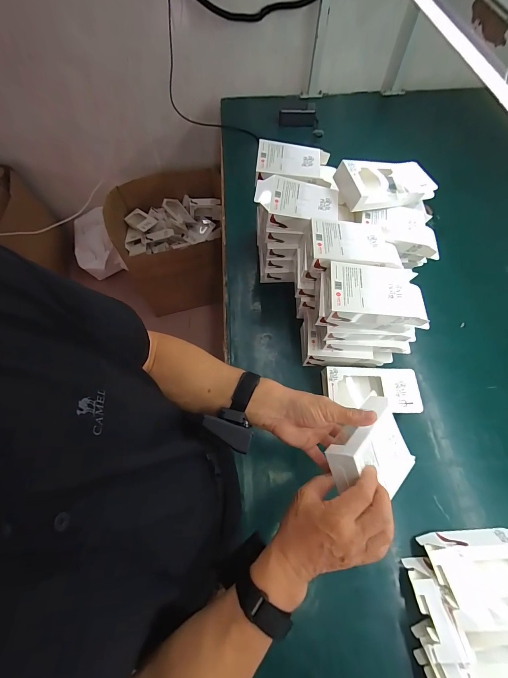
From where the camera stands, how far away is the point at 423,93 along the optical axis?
117.5cm

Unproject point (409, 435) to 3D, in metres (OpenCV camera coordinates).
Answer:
(0.321, 0.201, 0.613)

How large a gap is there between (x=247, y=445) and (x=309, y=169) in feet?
1.86

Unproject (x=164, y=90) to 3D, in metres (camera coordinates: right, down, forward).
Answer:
(-0.350, -0.967, 1.155)

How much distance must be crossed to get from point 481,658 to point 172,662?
45.4cm

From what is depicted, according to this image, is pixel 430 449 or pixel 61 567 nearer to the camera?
pixel 61 567

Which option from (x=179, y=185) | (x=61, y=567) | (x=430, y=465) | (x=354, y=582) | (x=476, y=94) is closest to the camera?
(x=61, y=567)

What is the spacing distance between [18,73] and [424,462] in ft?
6.54

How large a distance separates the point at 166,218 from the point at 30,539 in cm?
157.5

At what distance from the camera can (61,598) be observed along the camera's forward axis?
0.18 metres

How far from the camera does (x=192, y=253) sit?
4.246 ft

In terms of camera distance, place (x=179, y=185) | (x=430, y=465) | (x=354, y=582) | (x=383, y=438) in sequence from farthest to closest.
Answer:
(x=179, y=185) > (x=430, y=465) > (x=354, y=582) > (x=383, y=438)

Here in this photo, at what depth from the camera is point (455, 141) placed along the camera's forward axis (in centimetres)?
112.6

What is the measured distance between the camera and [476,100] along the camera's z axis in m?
1.09

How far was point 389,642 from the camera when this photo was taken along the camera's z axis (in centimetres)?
47.7

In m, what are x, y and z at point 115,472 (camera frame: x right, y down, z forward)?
(-0.108, 0.104, 0.231)

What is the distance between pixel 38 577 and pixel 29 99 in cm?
185.6

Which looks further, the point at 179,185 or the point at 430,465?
the point at 179,185

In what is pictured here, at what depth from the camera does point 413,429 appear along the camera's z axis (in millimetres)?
619

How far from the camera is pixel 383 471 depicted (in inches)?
15.75

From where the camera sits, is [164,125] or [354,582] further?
[164,125]

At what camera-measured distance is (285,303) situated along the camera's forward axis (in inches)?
40.34

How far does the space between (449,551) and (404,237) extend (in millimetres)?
569
